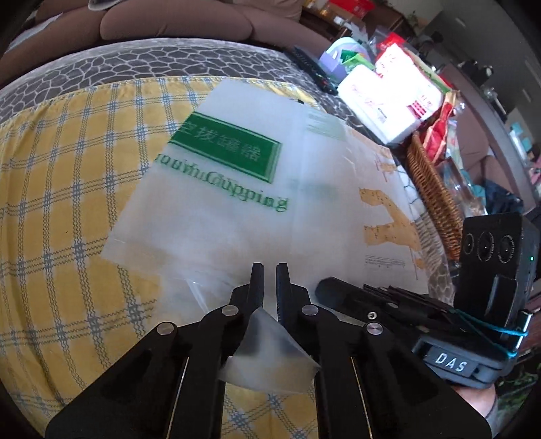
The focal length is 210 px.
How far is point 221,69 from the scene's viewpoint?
0.243 metres

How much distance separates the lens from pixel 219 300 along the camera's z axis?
4.61 inches

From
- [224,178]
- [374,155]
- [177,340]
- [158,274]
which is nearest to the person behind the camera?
[177,340]

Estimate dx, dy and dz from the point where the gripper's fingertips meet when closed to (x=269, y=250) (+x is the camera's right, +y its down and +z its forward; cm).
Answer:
(0.1, -1.2, 1.5)

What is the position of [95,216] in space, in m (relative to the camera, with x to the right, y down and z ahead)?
(-0.115, -0.001, 0.103)

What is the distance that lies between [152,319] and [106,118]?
176mm

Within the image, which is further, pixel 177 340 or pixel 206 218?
pixel 206 218

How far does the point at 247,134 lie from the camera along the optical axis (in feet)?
0.627

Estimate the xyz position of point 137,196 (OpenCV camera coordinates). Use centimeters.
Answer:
(-9.0, -1.4, 12.3)

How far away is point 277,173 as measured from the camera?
0.182 meters

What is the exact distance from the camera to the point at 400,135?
325 mm

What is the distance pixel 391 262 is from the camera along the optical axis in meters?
0.185

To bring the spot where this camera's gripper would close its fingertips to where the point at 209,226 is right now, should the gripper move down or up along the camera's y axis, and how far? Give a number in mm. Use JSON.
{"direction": "up", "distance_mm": 28}

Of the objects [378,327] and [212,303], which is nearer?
[378,327]

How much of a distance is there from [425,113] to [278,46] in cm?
80.8

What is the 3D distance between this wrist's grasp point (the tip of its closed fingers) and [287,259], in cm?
2.2

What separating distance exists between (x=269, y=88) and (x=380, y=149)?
0.657ft

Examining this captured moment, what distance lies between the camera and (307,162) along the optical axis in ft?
0.665

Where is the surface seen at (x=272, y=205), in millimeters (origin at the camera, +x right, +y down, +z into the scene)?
(3, -9, 164)

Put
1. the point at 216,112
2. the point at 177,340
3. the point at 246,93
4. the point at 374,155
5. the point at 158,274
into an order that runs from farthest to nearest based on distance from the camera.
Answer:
the point at 374,155 > the point at 246,93 > the point at 216,112 > the point at 158,274 > the point at 177,340

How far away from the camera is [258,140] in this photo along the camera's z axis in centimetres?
19.3

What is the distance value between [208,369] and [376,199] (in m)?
0.237

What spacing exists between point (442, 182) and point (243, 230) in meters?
0.321

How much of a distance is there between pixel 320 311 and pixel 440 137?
434 millimetres

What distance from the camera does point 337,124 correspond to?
0.271 meters

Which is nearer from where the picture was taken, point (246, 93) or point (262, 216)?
point (262, 216)

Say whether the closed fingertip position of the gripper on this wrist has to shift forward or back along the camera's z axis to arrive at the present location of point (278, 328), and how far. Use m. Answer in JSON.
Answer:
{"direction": "back", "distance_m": 0.058}
